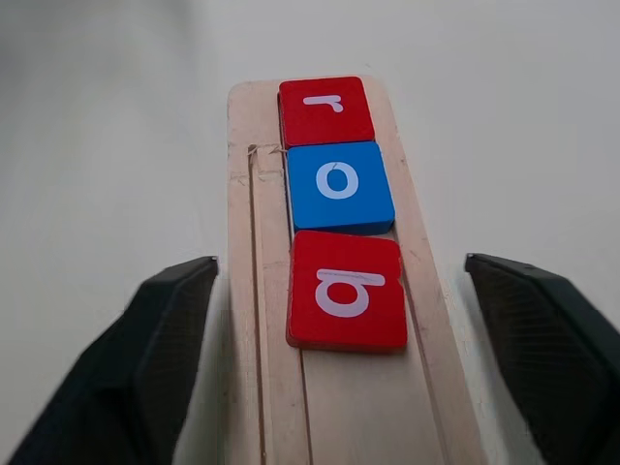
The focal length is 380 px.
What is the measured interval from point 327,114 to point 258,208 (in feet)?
0.132

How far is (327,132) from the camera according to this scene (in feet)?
0.412

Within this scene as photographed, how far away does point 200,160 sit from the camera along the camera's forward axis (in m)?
0.143

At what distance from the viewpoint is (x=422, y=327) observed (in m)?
0.102

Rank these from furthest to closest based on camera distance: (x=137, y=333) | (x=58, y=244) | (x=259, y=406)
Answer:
(x=58, y=244) > (x=259, y=406) > (x=137, y=333)

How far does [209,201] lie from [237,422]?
73 mm

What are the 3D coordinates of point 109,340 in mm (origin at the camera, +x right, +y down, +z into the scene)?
(-31, 18, 62)

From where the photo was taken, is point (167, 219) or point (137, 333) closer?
point (137, 333)

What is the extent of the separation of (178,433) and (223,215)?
0.238ft

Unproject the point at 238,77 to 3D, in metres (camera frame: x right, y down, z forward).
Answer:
(-0.028, -0.067, 0.165)

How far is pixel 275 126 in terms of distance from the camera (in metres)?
0.132

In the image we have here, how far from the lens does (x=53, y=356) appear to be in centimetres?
10.9

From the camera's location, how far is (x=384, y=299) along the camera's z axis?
9.8 centimetres

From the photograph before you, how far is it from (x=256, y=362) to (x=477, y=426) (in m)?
0.056

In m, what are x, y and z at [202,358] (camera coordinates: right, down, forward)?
(-0.027, 0.034, 0.102)

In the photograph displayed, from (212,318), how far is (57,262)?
58mm

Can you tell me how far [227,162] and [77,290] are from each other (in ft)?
0.215

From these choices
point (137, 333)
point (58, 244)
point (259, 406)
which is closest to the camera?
point (137, 333)

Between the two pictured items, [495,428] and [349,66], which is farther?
[349,66]

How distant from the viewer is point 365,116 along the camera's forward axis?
13.0 cm

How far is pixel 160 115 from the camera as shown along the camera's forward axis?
0.503ft

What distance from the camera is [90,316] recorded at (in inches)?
4.49
